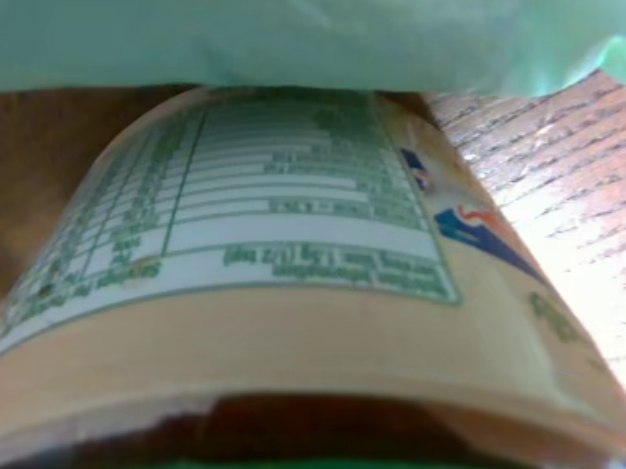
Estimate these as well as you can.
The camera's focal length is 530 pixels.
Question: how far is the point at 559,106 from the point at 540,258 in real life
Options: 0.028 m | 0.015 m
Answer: 0.028 m

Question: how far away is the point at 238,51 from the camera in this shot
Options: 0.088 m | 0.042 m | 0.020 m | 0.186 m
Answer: 0.042 m

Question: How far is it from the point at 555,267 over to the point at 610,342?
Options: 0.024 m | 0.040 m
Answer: 0.024 m

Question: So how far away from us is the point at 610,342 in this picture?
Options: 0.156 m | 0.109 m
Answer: 0.109 m

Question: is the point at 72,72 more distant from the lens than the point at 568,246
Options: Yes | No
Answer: No

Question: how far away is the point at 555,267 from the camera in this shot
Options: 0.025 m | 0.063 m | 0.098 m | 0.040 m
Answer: 0.098 m

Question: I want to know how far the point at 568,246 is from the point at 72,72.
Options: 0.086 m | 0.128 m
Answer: 0.086 m

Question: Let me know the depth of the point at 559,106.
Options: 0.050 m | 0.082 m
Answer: 0.082 m

